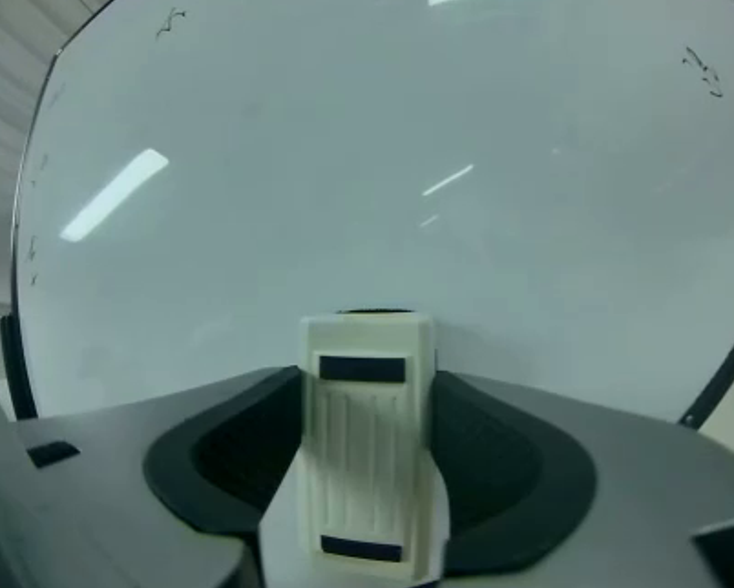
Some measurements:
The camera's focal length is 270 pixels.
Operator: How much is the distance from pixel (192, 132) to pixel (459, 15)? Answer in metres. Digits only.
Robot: 0.213
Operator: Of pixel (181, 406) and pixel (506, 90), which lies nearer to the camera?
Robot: pixel (181, 406)
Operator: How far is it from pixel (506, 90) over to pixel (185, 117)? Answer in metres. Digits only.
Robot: 0.226
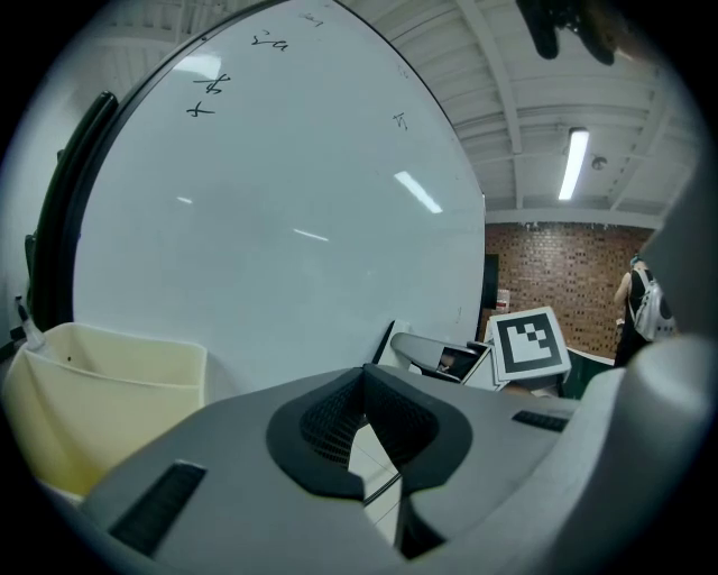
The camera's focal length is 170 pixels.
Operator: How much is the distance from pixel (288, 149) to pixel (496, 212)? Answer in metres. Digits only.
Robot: 3.322
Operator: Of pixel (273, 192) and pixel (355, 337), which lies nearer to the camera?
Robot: pixel (273, 192)
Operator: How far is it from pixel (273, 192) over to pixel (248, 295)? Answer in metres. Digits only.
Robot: 0.090
